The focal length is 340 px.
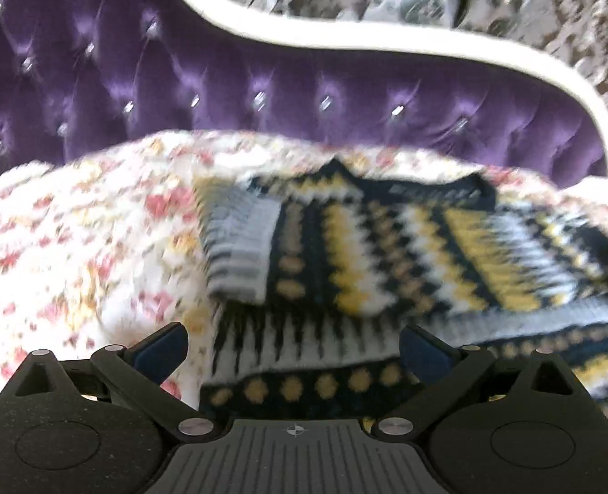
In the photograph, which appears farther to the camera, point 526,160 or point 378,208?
point 526,160

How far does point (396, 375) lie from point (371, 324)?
32 mm

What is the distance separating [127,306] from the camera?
0.170 m

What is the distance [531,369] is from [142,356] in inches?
4.56

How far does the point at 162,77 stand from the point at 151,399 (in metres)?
0.433

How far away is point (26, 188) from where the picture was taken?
0.870 ft

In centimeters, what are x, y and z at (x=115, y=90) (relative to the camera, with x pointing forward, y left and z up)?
(36.9, 25.2, 21.2)

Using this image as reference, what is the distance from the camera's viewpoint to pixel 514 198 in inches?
13.11

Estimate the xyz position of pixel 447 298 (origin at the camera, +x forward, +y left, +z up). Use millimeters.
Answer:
(187, -85, -30)

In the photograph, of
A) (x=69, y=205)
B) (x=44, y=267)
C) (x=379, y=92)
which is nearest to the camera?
(x=44, y=267)

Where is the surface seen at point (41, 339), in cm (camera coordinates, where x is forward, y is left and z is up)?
(14.2, 14.6, -5.1)

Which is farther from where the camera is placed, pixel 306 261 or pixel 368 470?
pixel 306 261

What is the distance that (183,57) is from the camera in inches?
14.76

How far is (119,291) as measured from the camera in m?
0.178

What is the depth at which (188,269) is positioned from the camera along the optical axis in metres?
0.203

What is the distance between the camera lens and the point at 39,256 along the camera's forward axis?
199mm

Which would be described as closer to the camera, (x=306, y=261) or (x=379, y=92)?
(x=306, y=261)

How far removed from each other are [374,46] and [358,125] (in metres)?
0.115

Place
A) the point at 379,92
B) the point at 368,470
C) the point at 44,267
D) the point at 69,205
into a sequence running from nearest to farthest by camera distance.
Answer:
the point at 368,470, the point at 44,267, the point at 69,205, the point at 379,92

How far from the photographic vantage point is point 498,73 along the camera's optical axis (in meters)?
0.374

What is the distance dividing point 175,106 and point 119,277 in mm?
305

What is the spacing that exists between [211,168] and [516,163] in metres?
0.424

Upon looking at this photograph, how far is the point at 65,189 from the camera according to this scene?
28.1 cm
